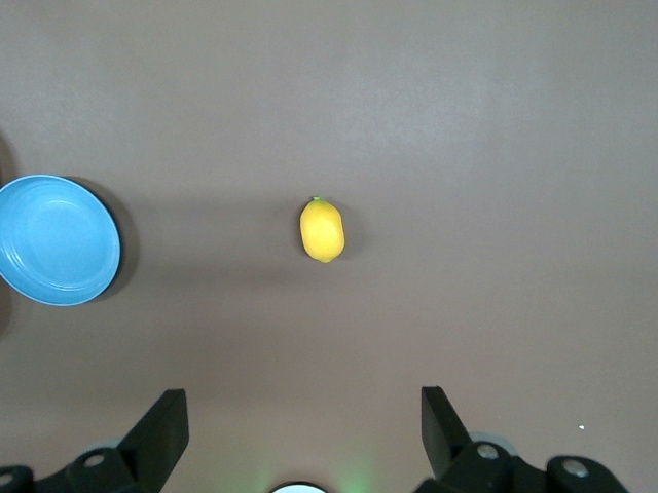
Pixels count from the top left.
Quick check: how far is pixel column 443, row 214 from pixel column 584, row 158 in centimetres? around 21.4 centimetres
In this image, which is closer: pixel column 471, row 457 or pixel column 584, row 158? pixel column 471, row 457
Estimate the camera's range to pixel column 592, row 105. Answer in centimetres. around 55.0 centimetres
